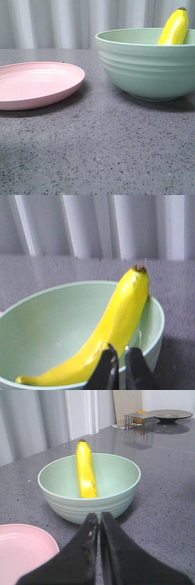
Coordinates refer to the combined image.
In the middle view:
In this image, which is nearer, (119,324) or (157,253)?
(119,324)

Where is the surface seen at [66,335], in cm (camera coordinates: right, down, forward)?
(-4.4, 6.0, 43.6)

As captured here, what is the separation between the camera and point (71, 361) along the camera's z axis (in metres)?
0.368

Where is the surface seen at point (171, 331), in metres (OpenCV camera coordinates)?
(0.113, 0.059, 0.465)

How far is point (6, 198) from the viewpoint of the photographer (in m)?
0.834

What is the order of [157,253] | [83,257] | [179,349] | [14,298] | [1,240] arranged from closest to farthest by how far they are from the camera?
1. [179,349]
2. [14,298]
3. [157,253]
4. [83,257]
5. [1,240]

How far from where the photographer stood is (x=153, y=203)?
69.8 centimetres

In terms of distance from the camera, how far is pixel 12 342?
15.62 inches

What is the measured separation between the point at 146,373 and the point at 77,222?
0.713m

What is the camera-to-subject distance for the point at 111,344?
36.4cm

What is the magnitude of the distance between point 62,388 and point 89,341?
115 millimetres

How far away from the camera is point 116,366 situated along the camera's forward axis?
9.8cm

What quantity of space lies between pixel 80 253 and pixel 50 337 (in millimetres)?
417

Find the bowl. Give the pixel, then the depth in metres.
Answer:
[69,343], 0.433 metres

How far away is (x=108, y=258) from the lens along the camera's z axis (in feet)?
2.635

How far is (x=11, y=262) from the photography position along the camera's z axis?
850 millimetres

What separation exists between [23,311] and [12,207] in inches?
20.29

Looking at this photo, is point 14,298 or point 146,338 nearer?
point 146,338
